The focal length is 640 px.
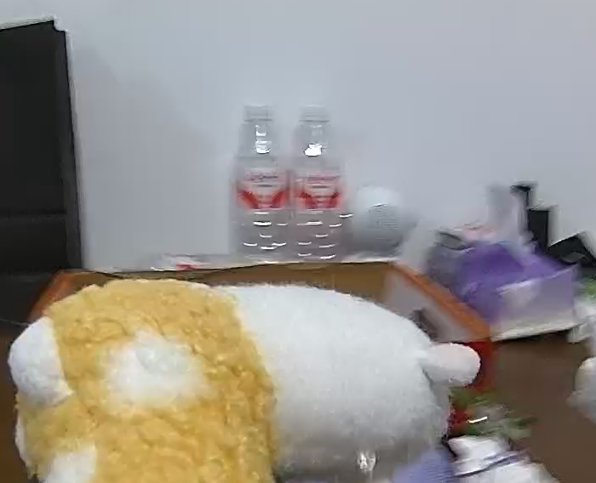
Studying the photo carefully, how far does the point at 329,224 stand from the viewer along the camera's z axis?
752mm

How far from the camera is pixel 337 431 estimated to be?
14.6 centimetres

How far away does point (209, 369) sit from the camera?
12.5 centimetres

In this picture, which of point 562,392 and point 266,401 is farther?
point 562,392

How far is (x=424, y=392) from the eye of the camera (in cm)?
15.9

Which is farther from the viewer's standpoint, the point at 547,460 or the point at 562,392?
the point at 562,392

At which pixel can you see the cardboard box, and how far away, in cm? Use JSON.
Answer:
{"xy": [435, 301], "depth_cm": 54.5}

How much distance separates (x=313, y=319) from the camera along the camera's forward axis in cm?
15.4

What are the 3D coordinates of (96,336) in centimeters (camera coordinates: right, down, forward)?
(-4.0, 1.9, 12.2)

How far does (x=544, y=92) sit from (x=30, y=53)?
0.667 metres

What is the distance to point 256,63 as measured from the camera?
0.750 metres

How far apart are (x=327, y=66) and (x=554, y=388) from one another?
0.453m

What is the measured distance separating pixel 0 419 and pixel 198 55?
0.478m

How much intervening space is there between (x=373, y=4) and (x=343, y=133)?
17.2 cm

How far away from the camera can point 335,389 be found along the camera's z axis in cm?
14.6

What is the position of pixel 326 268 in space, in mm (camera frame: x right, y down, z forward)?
(29, 27, 648)

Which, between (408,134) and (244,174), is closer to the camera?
(244,174)

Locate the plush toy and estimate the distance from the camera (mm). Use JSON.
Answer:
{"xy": [180, 429], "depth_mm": 111}

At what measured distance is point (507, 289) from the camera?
62.1 cm
